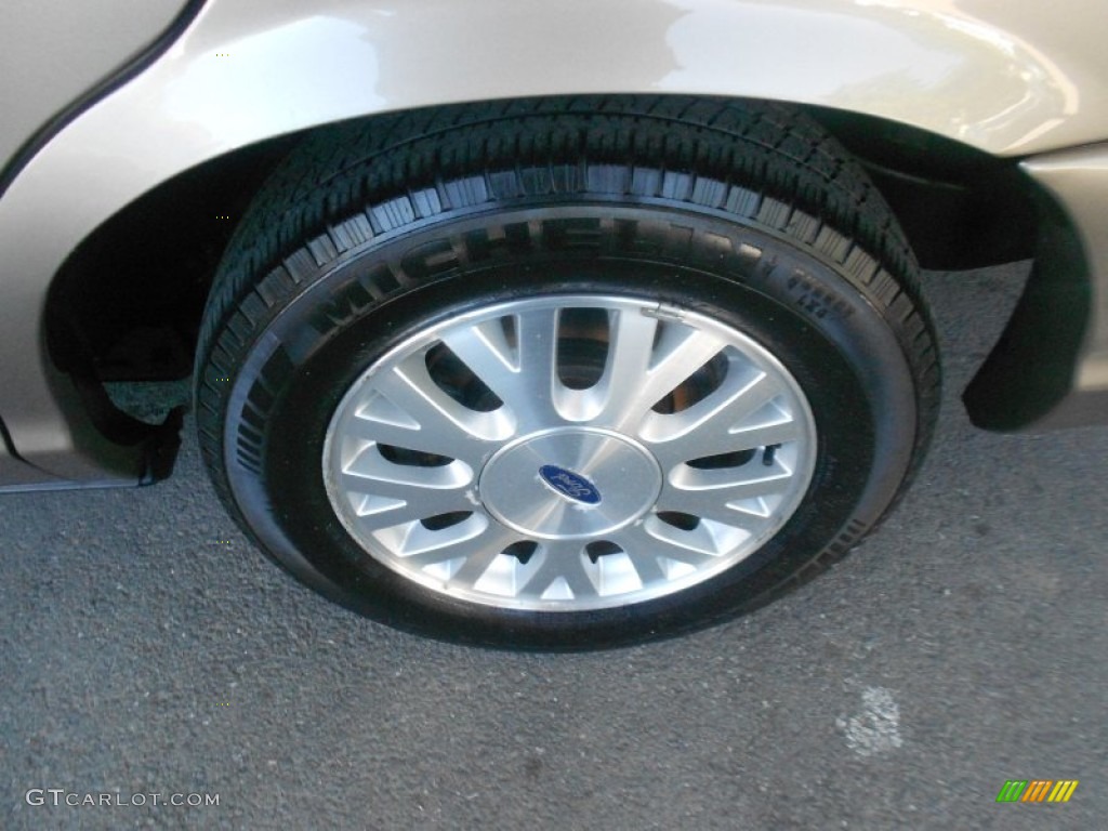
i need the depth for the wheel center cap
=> Roughly 1.34 m.
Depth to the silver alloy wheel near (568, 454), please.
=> Roughly 1.32 m.
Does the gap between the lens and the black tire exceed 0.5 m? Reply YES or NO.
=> YES.
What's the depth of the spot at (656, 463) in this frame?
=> Roughly 1.33 m.
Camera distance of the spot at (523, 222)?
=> Roughly 1.16 m.
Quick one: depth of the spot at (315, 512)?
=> Roughly 1.34 m.
